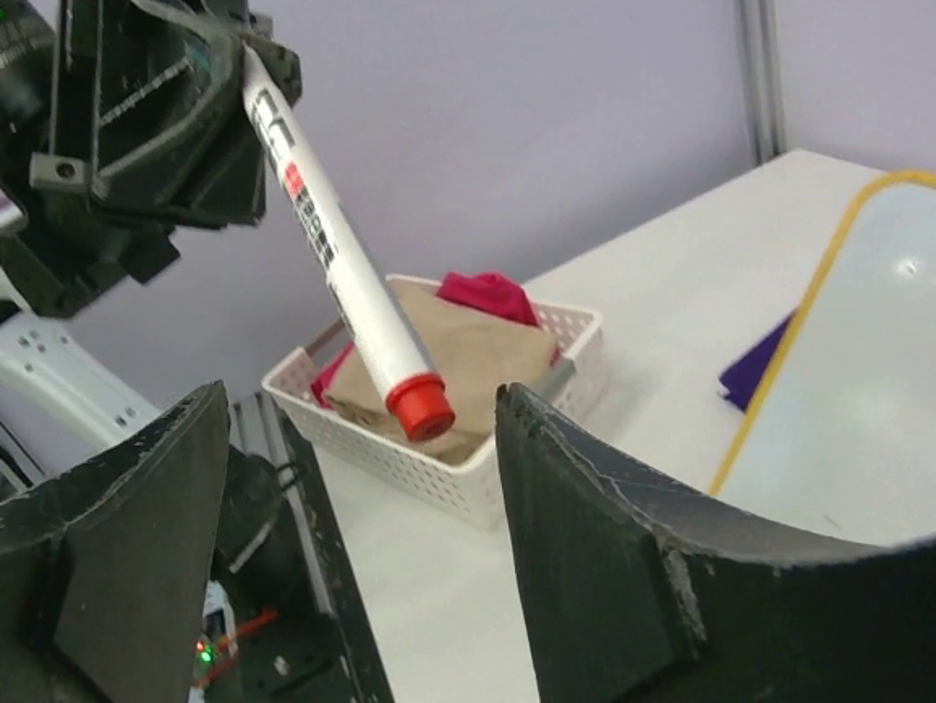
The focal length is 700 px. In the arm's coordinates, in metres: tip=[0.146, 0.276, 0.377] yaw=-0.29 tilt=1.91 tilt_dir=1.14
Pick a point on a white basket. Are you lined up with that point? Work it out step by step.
White basket: pixel (460, 488)
Going straight down, the gripper lands at: (361, 395)
Gap right in the picture ~ -0.040 m (measured parallel to the ground, though from here the point appears right of the landing spot)
Gap up in the picture ~ 0.291 m (measured parallel to the ground, though from here the point appears below the landing spot)
Picture right, in the arm's axes = (cos(yaw), sin(yaw)) = (cos(-0.29), sin(-0.29)) = (0.958, -0.286)
Picture up, in the arm's axes = (-sin(yaw), cos(yaw)) = (0.286, 0.958)
Move = gap right * picture right + gap up * picture up = -0.040 * (0.958, -0.286) + 0.291 * (0.286, 0.958) = (0.045, 0.290) m
Goal = tip + move = (0.146, 0.276) + (0.045, 0.290) = (0.191, 0.566) m
Length of the move = sqrt(0.045**2 + 0.290**2) = 0.293 m
Lined up (within 0.02 m)? 0.293 >= 0.02, so no
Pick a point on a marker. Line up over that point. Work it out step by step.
Marker: pixel (408, 383)
Going straight down, the gripper lands at: (361, 395)
Gap right in the picture ~ 0.016 m
Gap up in the picture ~ -0.030 m
Picture right, in the arm's axes = (cos(yaw), sin(yaw)) = (cos(-0.29), sin(-0.29)) = (0.958, -0.286)
Picture up, in the arm's axes = (-sin(yaw), cos(yaw)) = (0.286, 0.958)
Move = gap right * picture right + gap up * picture up = 0.016 * (0.958, -0.286) + (-0.030) * (0.286, 0.958) = (0.007, -0.033) m
Goal = tip + move = (0.146, 0.276) + (0.007, -0.033) = (0.153, 0.243) m
Length of the move = sqrt(0.007**2 + (-0.033)**2) = 0.034 m
Lined up before the move (within 0.02 m)? 0.034 >= 0.02, so no
